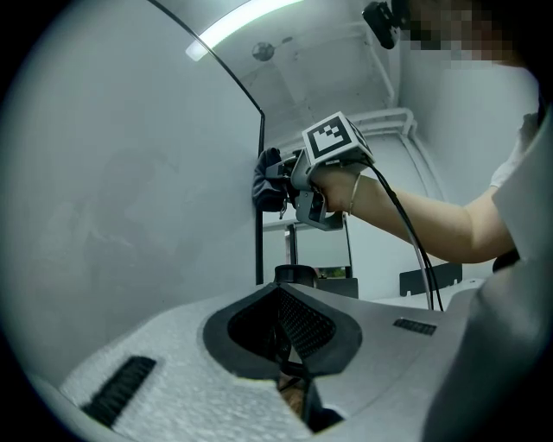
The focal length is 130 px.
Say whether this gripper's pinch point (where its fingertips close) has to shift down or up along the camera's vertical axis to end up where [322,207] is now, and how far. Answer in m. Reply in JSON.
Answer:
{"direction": "up", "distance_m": 0.075}

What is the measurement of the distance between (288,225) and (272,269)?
718 mm

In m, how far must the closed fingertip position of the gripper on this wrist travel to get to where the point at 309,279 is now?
0.724

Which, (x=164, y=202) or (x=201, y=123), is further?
(x=201, y=123)

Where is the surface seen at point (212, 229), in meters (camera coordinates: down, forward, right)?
(0.010, 0.165, -0.086)

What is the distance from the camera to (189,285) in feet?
0.399

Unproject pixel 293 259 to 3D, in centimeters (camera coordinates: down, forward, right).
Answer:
(53.4, 181.6, 23.2)

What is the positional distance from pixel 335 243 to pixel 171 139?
1.747 m

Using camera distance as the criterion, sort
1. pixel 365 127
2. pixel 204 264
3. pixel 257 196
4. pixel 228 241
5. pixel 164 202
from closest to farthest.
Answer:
pixel 164 202
pixel 204 264
pixel 228 241
pixel 257 196
pixel 365 127

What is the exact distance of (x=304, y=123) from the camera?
1909 mm

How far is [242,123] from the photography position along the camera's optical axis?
25.6cm

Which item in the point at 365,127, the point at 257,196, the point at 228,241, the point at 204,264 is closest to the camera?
the point at 204,264

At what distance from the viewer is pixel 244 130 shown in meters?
0.264

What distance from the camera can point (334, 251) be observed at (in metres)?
1.562

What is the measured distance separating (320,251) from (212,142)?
170.1cm

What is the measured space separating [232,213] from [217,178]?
0.197 ft

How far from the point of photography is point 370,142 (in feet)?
4.771

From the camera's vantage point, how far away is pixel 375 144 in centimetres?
141.6

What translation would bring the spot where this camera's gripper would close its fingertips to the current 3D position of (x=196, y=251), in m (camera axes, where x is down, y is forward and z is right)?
(-0.018, 0.028, -0.103)

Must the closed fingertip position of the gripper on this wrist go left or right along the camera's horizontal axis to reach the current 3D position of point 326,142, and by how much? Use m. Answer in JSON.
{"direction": "right", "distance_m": 0.057}

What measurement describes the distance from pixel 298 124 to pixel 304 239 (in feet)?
6.380

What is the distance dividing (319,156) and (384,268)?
162.4 cm

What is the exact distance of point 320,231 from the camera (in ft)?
5.597

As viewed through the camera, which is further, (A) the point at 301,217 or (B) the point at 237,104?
(B) the point at 237,104

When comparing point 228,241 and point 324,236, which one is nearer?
point 228,241

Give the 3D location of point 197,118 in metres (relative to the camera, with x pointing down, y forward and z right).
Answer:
(-0.157, 0.148, -0.120)

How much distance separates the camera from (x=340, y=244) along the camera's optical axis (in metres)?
1.545
